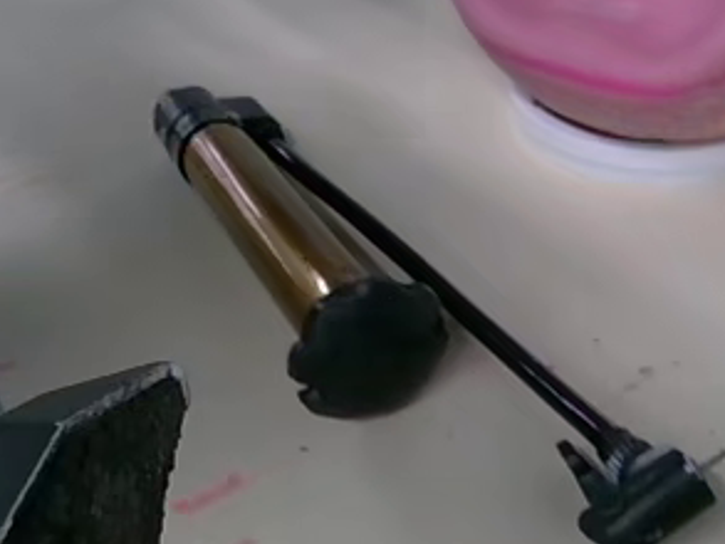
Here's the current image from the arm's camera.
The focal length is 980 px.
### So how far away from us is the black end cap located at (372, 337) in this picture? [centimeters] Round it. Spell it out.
twenty-six centimetres

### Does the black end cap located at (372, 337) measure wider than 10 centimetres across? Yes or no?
no

